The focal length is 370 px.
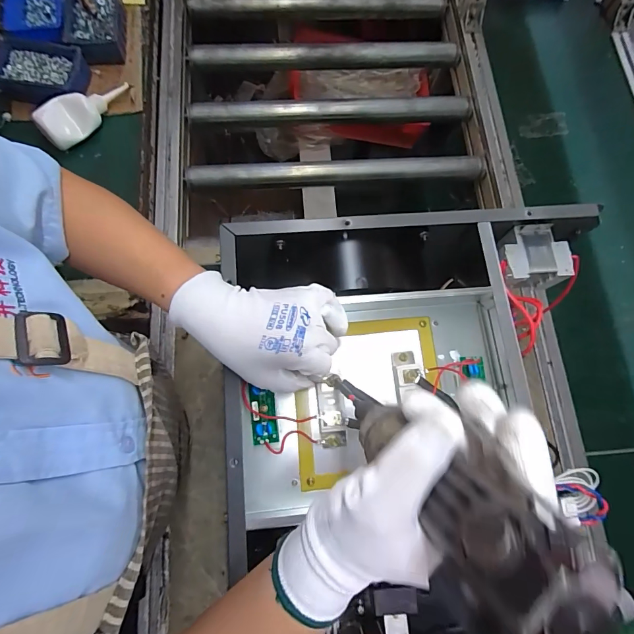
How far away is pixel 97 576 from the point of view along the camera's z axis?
22.1 centimetres

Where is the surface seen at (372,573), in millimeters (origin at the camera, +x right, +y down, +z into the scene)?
(28, 129, 185)

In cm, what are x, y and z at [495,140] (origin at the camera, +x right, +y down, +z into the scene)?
(37.0, -36.7, 76.2)

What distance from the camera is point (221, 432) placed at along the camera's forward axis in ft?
1.87

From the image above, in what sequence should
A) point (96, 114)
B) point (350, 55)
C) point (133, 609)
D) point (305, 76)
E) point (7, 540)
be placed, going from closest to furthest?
point (7, 540)
point (133, 609)
point (96, 114)
point (350, 55)
point (305, 76)

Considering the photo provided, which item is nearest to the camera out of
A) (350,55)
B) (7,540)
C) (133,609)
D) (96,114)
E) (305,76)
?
(7,540)

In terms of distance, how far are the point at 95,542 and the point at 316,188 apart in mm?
672

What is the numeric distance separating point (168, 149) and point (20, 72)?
0.942 feet

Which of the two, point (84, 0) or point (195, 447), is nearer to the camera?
point (195, 447)

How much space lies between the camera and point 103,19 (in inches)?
28.47

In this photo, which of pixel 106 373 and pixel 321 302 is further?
pixel 321 302

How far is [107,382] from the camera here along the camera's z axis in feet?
0.83

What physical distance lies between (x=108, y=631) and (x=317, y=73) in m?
1.13

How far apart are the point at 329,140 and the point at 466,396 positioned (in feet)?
3.17

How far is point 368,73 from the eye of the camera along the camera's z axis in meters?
0.99

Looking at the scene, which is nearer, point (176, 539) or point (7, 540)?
point (7, 540)

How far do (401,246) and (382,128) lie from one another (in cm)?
73.1

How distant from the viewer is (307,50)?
2.663 ft

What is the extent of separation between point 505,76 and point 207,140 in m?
0.80

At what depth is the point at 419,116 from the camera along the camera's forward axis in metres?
0.80

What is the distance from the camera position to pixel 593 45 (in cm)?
84.9

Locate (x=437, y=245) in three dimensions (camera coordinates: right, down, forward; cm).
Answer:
(14.7, -8.7, 44.7)

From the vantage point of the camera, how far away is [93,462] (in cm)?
23.5
